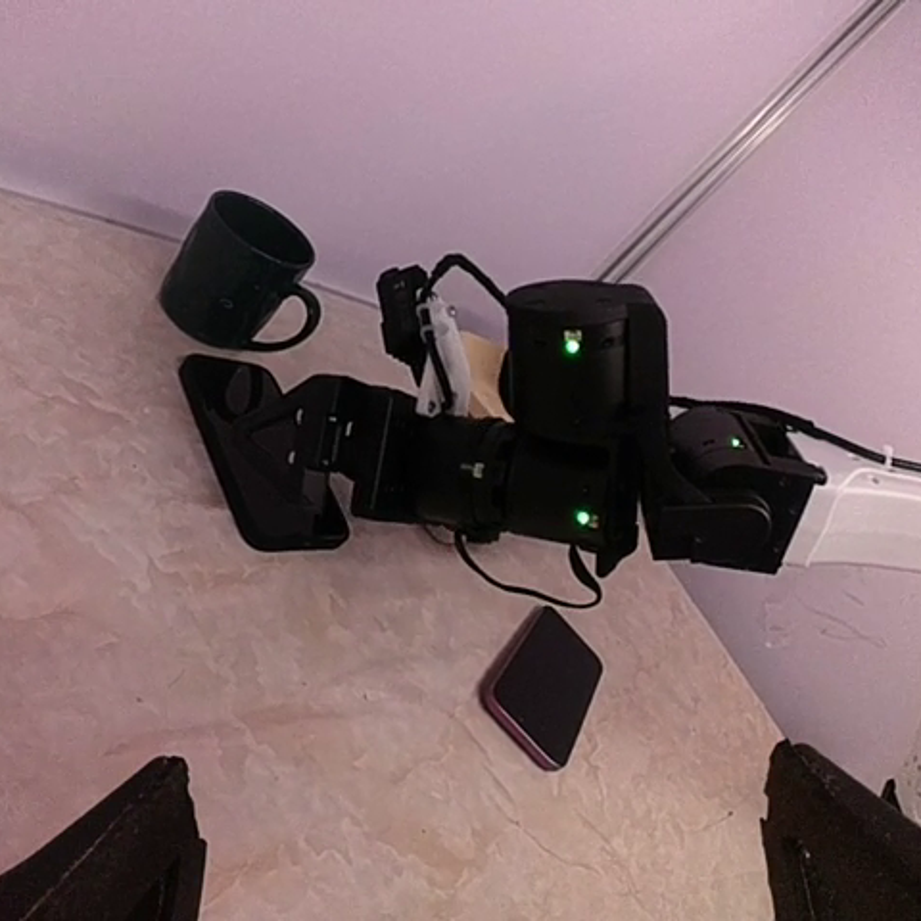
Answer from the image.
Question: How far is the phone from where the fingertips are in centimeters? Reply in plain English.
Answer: roughly 36.1 cm

